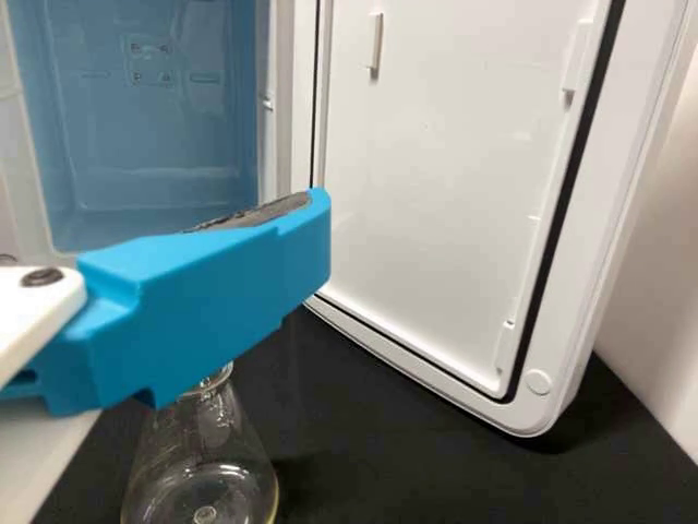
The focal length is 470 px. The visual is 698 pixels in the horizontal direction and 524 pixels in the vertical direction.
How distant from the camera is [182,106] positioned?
57.3 centimetres

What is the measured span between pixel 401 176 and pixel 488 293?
0.101 meters

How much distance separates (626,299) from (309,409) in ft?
0.922

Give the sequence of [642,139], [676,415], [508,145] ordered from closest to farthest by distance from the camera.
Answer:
[642,139] → [508,145] → [676,415]

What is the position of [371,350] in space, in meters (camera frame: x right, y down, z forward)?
(0.022, 0.074, 0.398)

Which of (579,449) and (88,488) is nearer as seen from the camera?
(88,488)

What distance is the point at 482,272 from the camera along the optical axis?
1.008 feet

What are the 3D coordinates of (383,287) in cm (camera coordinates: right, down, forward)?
(3.1, 2.0, 37.8)

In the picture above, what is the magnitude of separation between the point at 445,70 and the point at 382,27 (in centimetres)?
6.1

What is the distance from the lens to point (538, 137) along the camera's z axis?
262 millimetres

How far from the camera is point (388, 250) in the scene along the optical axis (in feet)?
1.195

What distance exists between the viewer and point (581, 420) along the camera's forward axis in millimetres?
346

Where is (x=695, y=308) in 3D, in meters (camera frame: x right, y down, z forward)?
(0.252, 0.033, 0.345)

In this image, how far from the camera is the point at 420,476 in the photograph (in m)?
0.298

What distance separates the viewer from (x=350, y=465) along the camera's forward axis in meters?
0.304

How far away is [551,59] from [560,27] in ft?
0.048

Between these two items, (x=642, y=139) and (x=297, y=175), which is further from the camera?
(x=297, y=175)

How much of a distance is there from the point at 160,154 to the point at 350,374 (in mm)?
380

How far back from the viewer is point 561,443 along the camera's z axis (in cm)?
32.6

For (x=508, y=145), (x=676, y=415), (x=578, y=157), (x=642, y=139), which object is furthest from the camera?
(x=676, y=415)

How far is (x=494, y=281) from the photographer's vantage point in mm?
302

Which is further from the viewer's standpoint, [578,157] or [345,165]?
[345,165]

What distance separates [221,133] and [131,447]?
0.398 metres
